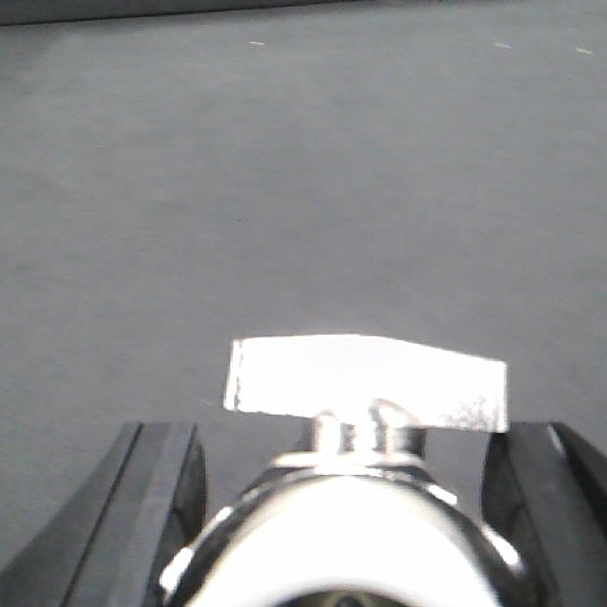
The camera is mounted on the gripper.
Input: In the real world, how long is the flat handles (mm)? Roughly is fine.
Output: 49 millimeters.
